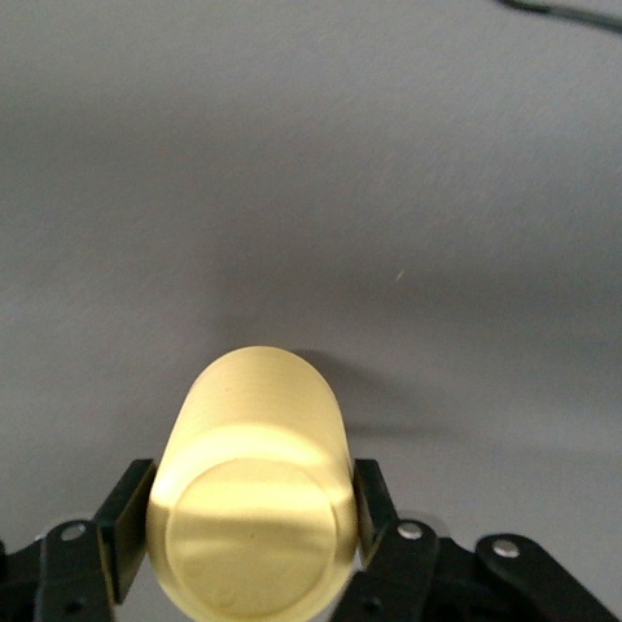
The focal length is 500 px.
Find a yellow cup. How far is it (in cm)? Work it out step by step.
Position in the image: (252, 512)
Edges: (153, 484), (351, 484)
Size in the image = 351 - 153 = 198 px
True size ≈ 5.2 cm
Distance from the camera = focal length × true size / size in the image = 500 × 5.2 / 198 = 13.1 cm
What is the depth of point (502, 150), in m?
0.232
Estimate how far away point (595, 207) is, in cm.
23.3
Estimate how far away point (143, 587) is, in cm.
24.8
